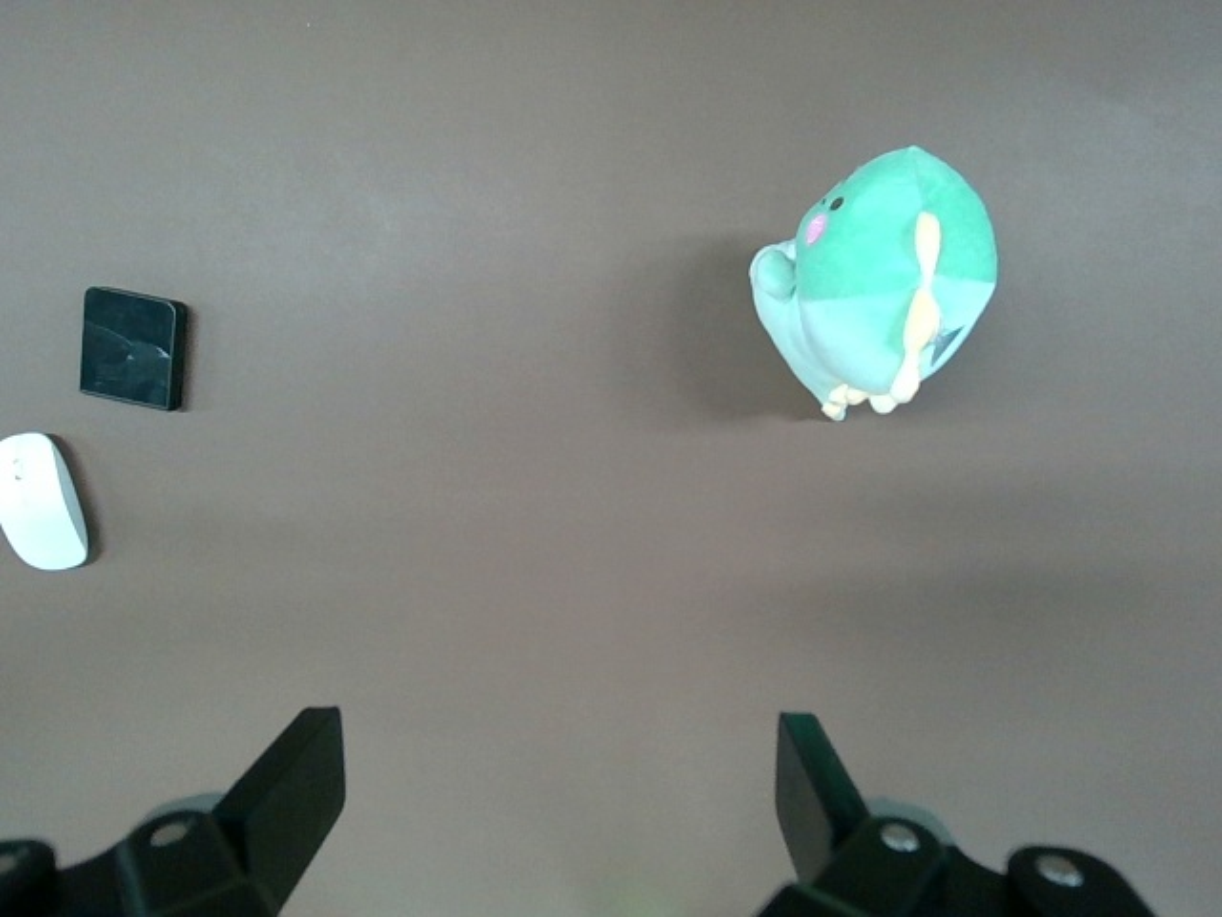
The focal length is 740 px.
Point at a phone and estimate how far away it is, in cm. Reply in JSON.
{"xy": [132, 346], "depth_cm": 56.1}
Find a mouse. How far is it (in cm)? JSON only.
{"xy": [41, 501], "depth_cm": 57.7}
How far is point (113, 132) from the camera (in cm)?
54.9
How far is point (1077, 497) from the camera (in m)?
0.553
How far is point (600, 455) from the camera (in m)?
0.569
